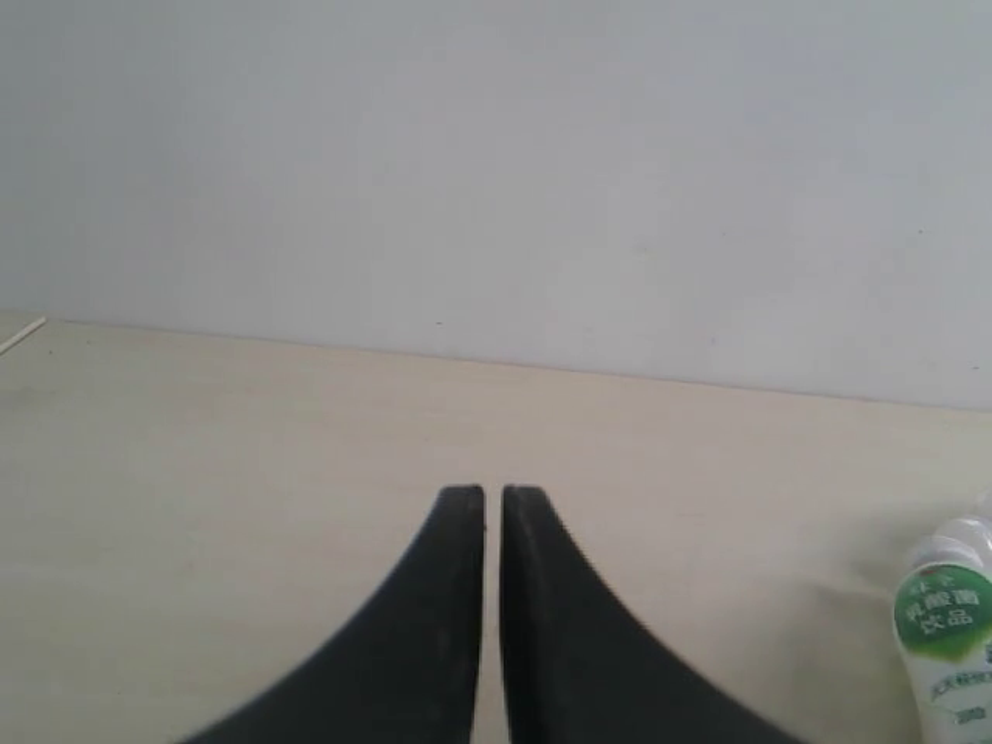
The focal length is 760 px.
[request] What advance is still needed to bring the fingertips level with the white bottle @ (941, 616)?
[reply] ~19.7 cm
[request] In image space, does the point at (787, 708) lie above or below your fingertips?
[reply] Below
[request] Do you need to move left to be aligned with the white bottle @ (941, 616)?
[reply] Nope
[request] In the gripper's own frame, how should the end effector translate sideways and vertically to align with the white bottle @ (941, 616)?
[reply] 21.2 cm to the right, then 18.2 cm down
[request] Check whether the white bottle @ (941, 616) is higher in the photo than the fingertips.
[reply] Nope
